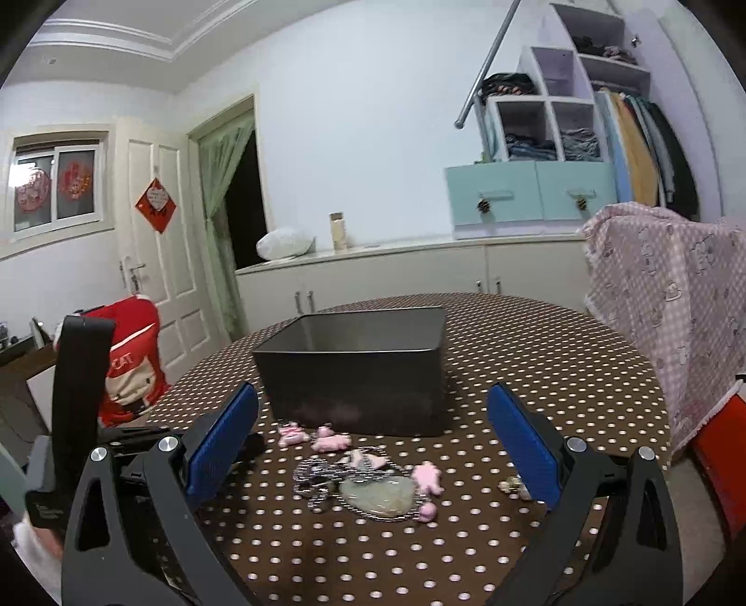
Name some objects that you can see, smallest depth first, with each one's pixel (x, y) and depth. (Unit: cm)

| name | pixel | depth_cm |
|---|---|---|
| small pink pig figurine | [426, 475] | 14.2 |
| black storage box | [381, 372] | 17.6 |
| small pink pig figurine | [334, 443] | 18.0 |
| small pink pig figurine | [291, 434] | 19.2 |
| white door | [556, 273] | 87.5 |
| beige bottle | [337, 222] | 143.3 |
| white plastic bag | [279, 243] | 147.0 |
| red diamond door decoration | [156, 205] | 148.3 |
| white door | [168, 268] | 163.1 |
| green curtain | [221, 150] | 185.2 |

